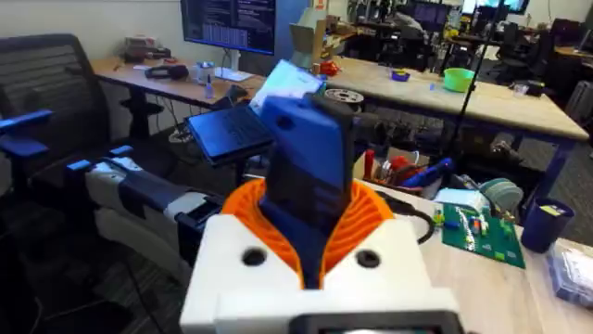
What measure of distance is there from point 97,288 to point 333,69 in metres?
1.814

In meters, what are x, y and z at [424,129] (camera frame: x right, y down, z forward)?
(1.071, -0.281, 2.925)

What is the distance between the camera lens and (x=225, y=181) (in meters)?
2.411

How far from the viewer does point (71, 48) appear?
5.522 feet

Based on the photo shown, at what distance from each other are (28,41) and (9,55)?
0.108 m

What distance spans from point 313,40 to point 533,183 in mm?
1559

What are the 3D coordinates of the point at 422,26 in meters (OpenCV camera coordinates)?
(1.736, -1.924, 4.806)

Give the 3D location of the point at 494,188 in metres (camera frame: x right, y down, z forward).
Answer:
(0.572, 0.079, 1.000)

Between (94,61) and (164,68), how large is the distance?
48.8 centimetres

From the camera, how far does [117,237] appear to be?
0.482 metres

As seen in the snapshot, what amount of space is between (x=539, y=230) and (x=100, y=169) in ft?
2.604

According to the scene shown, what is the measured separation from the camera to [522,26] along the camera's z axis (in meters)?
6.096

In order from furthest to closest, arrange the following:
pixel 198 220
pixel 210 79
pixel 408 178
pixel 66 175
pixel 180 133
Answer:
pixel 180 133, pixel 210 79, pixel 408 178, pixel 66 175, pixel 198 220

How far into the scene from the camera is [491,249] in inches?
27.07

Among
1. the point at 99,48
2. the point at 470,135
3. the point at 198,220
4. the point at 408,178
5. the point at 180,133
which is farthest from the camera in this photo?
the point at 180,133

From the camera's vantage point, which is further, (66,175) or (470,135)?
(470,135)

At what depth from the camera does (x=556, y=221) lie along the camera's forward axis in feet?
2.150

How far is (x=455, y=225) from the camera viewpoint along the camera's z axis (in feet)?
2.431

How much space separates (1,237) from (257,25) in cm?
141.7

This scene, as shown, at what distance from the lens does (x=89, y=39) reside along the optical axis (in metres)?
2.031

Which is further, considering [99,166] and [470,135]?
[470,135]

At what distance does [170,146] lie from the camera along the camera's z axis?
109.79 inches

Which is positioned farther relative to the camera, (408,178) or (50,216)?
(50,216)
